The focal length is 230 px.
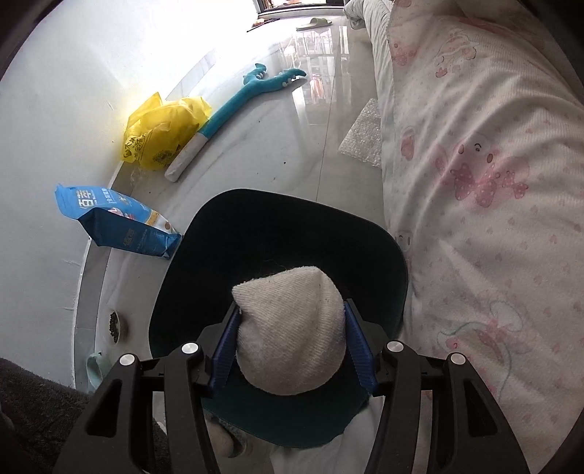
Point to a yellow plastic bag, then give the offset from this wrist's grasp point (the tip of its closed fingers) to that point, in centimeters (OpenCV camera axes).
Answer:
[161, 135], offset (-40.8, -38.2, 42.3)

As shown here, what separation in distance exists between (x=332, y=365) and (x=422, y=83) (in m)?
0.221

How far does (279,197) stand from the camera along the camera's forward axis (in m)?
0.209

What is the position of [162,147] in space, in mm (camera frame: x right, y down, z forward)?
(-411, -317, 582)

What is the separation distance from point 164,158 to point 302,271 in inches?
28.69

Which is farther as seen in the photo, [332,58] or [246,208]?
[332,58]

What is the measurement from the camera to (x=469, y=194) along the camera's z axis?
0.087 m

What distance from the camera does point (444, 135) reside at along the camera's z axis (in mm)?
107

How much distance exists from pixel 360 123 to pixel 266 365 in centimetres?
66.7

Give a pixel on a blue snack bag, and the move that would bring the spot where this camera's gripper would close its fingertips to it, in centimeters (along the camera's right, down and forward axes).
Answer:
[113,222], offset (-36.8, -8.4, 22.6)

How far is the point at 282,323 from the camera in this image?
0.092m

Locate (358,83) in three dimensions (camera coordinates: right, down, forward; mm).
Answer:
(247, -594, 635)

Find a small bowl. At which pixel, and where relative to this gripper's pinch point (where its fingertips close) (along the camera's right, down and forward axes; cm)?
(117, 325), offset (-55.2, 21.4, 39.0)

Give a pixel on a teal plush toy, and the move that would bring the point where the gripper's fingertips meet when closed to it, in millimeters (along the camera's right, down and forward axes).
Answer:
(237, 106), offset (-192, -535, 542)

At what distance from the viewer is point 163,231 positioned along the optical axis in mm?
512

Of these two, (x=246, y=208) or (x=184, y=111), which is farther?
(x=184, y=111)

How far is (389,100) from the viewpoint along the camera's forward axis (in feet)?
0.750

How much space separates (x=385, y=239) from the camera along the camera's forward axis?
0.177m

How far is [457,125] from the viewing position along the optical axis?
92 mm

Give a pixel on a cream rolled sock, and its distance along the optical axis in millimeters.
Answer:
[288, 328], 91 millimeters

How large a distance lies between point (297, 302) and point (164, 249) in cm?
54.2

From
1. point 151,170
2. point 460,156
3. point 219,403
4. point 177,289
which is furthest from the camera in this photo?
point 151,170
